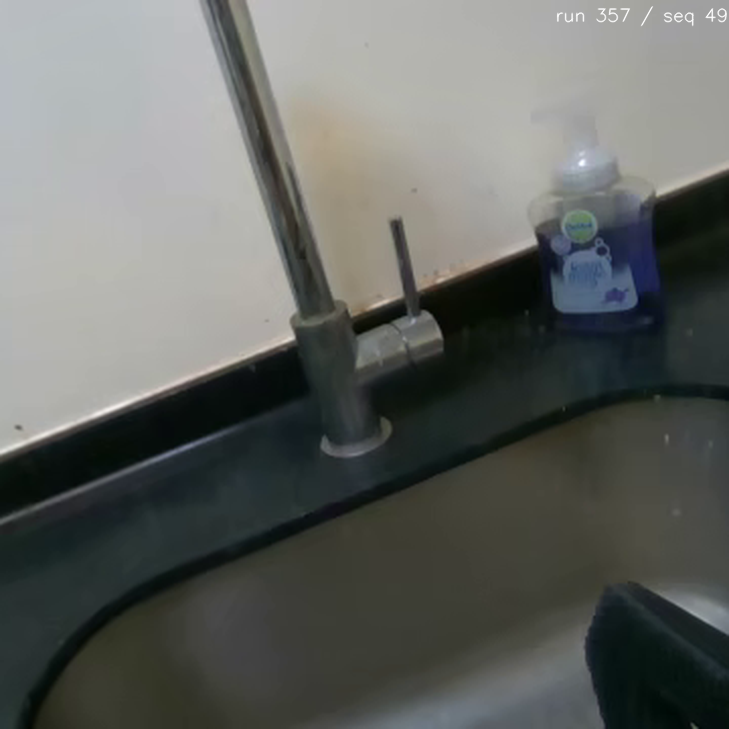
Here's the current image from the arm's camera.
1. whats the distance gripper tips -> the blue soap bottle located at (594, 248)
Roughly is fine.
About 18 in straight-line.
